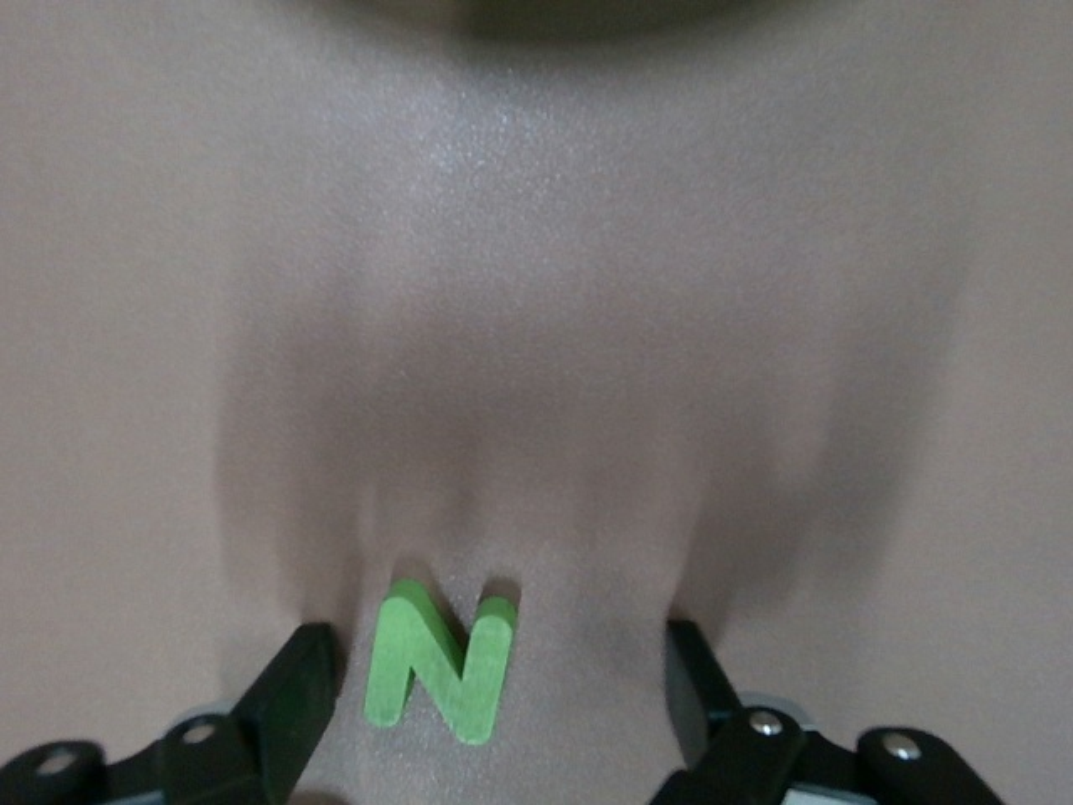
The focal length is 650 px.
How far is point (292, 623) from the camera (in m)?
0.15
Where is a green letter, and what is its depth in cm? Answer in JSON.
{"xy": [411, 644], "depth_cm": 14.1}
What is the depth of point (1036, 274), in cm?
13.0
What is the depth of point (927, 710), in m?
0.15
